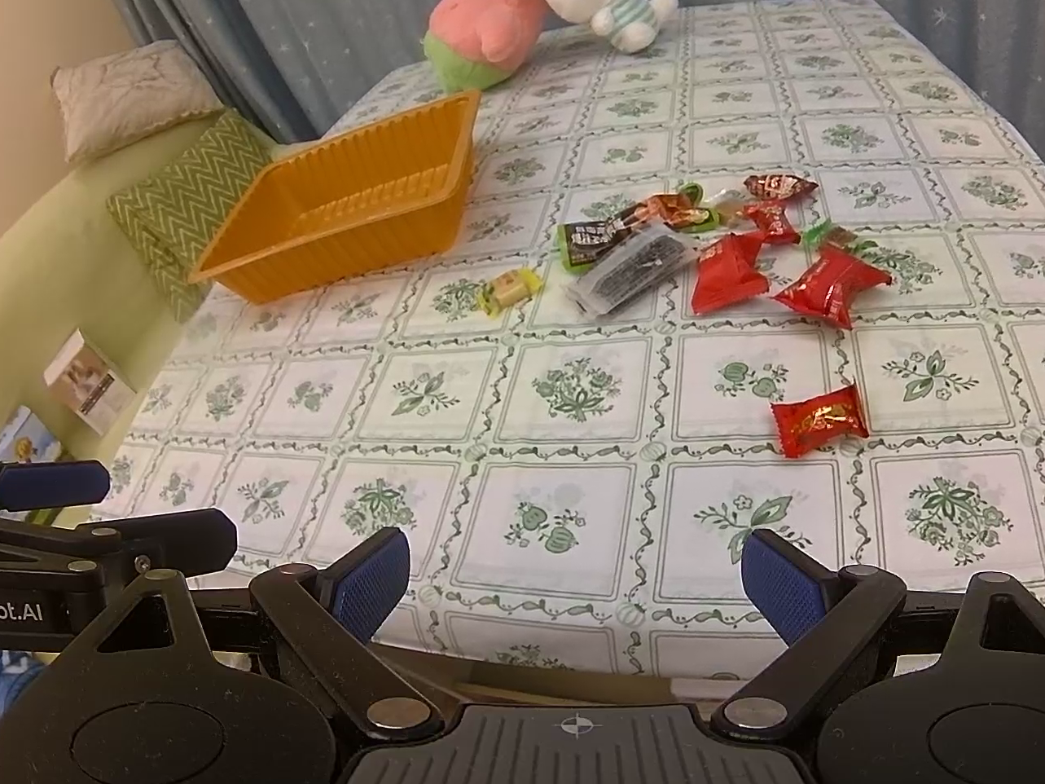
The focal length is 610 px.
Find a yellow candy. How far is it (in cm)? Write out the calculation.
Location: (509, 290)
Edge pixels: (477, 306), (539, 274)
Size in the image = √((539 − 477)² + (306 − 274)²) = 70 px
Real size ≈ 4.9 cm
Distance = focal length × real size ÷ size in the image = 610 × 4.9 ÷ 70 = 42.7 cm
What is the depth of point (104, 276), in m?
1.101
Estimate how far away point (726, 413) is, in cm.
31.3
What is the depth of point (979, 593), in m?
0.074
